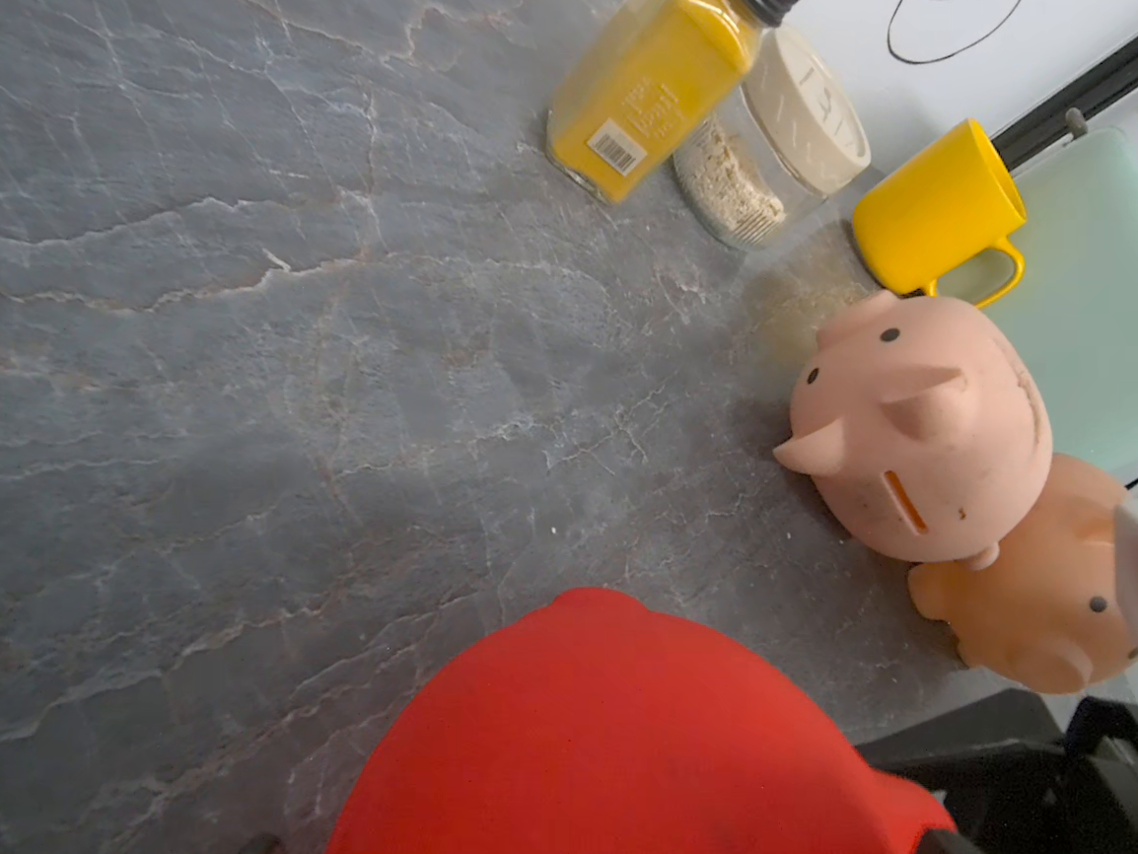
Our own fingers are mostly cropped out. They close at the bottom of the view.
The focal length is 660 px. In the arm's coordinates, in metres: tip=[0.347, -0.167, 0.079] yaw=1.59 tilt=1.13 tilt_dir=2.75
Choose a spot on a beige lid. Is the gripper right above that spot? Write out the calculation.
Beige lid: pixel (798, 105)
Where the gripper would land: (599, 846)
Error right in the picture ≈ 0.122 m
Error up in the picture ≈ 0.282 m
Picture right, in the arm's axes = (cos(yaw), sin(yaw)) = (cos(1.59), sin(1.59)) = (-0.019, 1.000)
Picture up, in the arm's axes = (-sin(yaw), cos(yaw)) = (-1.000, -0.019)
Move = error right × picture right + error up × picture up = 0.122 × (-0.019, 1.000) + 0.282 × (-1.000, -0.019) = (-0.284, 0.117) m
Target = tip + move = (0.347, -0.167) + (-0.284, 0.117) = (0.063, -0.050) m
Distance to move = √((-0.284)² + 0.117²) = 0.307 m
Lined up (within 0.02 m)? 0.307 ≥ 0.02, so no
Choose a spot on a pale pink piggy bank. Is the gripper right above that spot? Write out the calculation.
Pale pink piggy bank: pixel (916, 412)
Where the gripper would land: (599, 846)
Error right in the picture ≈ 0.165 m
Error up in the picture ≈ 0.142 m
Picture right, in the arm's axes = (cos(yaw), sin(yaw)) = (cos(1.59), sin(1.59)) = (-0.019, 1.000)
Picture up, in the arm's axes = (-sin(yaw), cos(yaw)) = (-1.000, -0.019)
Move = error right × picture right + error up × picture up = 0.165 × (-0.019, 1.000) + 0.142 × (-1.000, -0.019) = (-0.145, 0.162) m
Target = tip + move = (0.347, -0.167) + (-0.145, 0.162) = (0.202, -0.005) m
Distance to move = √((-0.145)² + 0.162²) = 0.217 m
Lined up (within 0.02 m)? 0.217 ≥ 0.02, so no
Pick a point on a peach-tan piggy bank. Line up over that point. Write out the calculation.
Peach-tan piggy bank: pixel (1034, 618)
Where the gripper would land: (599, 846)
Error right in the picture ≈ 0.283 m
Error up in the picture ≈ 0.092 m
Picture right, in the arm's axes = (cos(yaw), sin(yaw)) = (cos(1.59), sin(1.59)) = (-0.019, 1.000)
Picture up, in the arm's axes = (-sin(yaw), cos(yaw)) = (-1.000, -0.019)
Move = error right × picture right + error up × picture up = 0.283 × (-0.019, 1.000) + 0.092 × (-1.000, -0.019) = (-0.097, 0.281) m
Target = tip + move = (0.347, -0.167) + (-0.097, 0.281) = (0.250, 0.114) m
Distance to move = √((-0.097)² + 0.281²) = 0.297 m
Lined up before moving (within 0.02 m)? 0.297 ≥ 0.02, so no
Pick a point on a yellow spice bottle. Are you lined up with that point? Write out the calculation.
Yellow spice bottle: pixel (674, 51)
Where the gripper would land: (599, 846)
Error right in the picture ≈ 0.044 m
Error up in the picture ≈ 0.241 m
Picture right, in the arm's axes = (cos(yaw), sin(yaw)) = (cos(1.59), sin(1.59)) = (-0.019, 1.000)
Picture up, in the arm's axes = (-sin(yaw), cos(yaw)) = (-1.000, -0.019)
Move = error right × picture right + error up × picture up = 0.044 × (-0.019, 1.000) + 0.241 × (-1.000, -0.019) = (-0.242, 0.039) m
Target = tip + move = (0.347, -0.167) + (-0.242, 0.039) = (0.105, -0.128) m
Distance to move = √((-0.242)² + 0.039²) = 0.245 m
Lined up (within 0.02 m)? 0.245 ≥ 0.02, so no
